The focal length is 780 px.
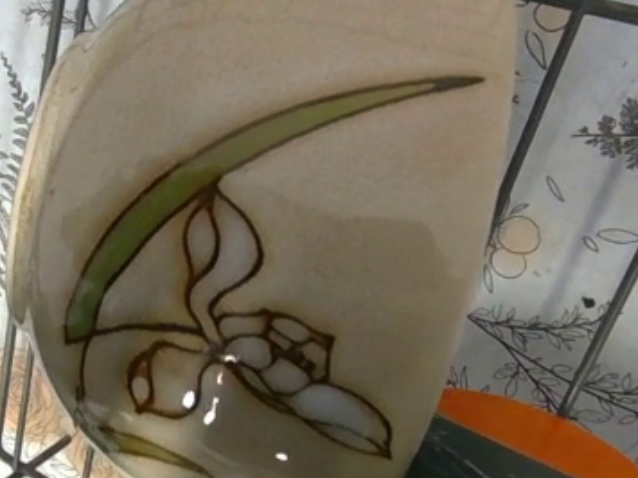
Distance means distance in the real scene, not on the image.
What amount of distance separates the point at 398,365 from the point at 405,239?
1.5 centimetres

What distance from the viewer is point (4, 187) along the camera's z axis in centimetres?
27.0

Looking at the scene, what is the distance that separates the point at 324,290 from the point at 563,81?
126 millimetres

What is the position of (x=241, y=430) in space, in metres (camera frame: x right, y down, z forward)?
(-0.010, 0.024, 0.099)

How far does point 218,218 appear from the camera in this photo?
3.77 inches

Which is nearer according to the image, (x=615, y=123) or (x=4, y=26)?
(x=615, y=123)

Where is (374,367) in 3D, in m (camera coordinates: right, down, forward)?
(0.006, 0.015, 0.095)

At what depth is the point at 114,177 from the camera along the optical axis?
0.100 metres

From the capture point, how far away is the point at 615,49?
193mm

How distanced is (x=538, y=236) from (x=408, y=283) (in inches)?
4.86

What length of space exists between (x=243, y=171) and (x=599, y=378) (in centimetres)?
14.5

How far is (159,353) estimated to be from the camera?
100mm

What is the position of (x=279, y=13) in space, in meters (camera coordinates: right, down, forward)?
(-0.005, -0.028, 0.098)

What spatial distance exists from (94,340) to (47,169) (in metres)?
0.025

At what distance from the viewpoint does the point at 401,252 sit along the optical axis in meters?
0.092

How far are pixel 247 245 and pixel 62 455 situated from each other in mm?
229

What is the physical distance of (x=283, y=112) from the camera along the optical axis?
0.094 metres

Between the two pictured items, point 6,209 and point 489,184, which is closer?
point 489,184

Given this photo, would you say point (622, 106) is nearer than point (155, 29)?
No

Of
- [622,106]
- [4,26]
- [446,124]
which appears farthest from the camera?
[4,26]

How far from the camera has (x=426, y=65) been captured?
0.304ft

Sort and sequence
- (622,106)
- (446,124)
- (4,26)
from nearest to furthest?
(446,124)
(622,106)
(4,26)

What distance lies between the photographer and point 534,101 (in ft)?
0.662
